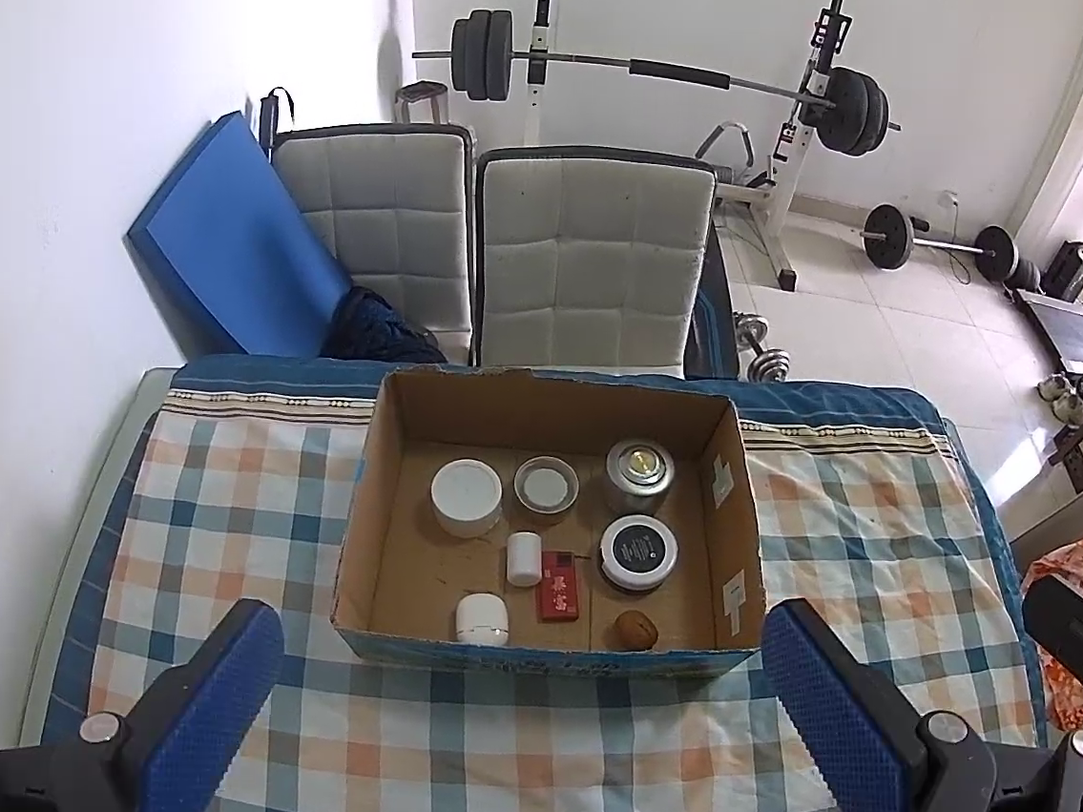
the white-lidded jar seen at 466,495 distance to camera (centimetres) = 54.3
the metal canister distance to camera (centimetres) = 54.6
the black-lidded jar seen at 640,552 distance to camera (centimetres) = 52.7
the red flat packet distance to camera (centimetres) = 52.2
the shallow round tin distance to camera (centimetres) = 57.2
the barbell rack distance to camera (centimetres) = 159.7
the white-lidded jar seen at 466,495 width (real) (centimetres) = 6.8
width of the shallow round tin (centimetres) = 6.4
